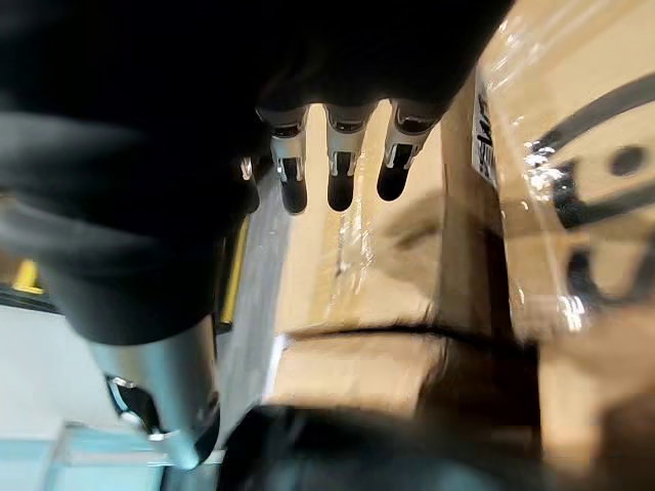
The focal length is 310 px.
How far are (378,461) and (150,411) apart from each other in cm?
6.8

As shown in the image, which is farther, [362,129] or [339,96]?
[362,129]

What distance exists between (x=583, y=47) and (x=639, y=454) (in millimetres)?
162

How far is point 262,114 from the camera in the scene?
59mm

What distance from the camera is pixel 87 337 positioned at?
0.067 meters

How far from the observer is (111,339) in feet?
0.218

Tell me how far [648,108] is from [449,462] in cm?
14.2

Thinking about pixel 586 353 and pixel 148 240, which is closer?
pixel 148 240

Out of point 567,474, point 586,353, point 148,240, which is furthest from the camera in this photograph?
point 586,353

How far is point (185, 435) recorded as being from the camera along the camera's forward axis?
0.311ft

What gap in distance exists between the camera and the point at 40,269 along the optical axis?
0.054 m

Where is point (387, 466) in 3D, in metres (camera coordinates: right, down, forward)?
(0.020, 0.062, 0.092)

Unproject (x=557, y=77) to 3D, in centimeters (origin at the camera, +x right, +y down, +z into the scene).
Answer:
(11.5, -8.7, 14.9)

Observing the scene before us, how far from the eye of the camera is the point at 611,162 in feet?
0.396

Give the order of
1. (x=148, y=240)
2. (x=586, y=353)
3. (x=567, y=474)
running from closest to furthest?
(x=148, y=240) → (x=567, y=474) → (x=586, y=353)

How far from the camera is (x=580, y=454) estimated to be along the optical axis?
0.094m

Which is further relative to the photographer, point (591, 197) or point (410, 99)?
point (591, 197)

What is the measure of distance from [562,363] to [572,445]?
2.6 centimetres

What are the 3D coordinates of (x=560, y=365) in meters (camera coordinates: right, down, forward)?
(0.086, 0.039, 0.111)

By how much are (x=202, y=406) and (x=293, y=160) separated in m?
0.094

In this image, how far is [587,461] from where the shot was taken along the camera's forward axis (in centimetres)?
9.0

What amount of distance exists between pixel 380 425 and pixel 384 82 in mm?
99

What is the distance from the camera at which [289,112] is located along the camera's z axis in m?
0.073
